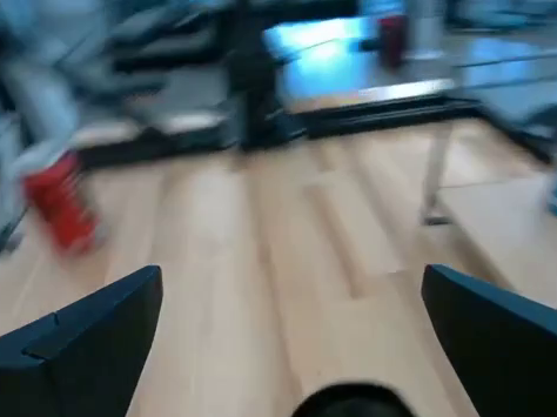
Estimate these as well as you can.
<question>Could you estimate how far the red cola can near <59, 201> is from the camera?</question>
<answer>0.404 m</answer>
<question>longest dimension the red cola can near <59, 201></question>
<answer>0.128 m</answer>
